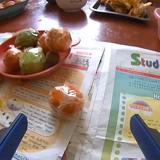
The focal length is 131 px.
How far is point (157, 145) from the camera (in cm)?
6.4
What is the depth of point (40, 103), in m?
0.17
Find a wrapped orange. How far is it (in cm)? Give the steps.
Position in the image: (66, 102)
Opposite edges: (54, 87), (79, 114)
Size in pixels = sqrt((79 - 54)**2 + (114 - 87)**2) = 37 px
Actual size ~ 4.1 cm
Distance = focal length * actual size / size in pixels = 131 * 4.1 / 37 = 14.5 cm
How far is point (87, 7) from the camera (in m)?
0.44
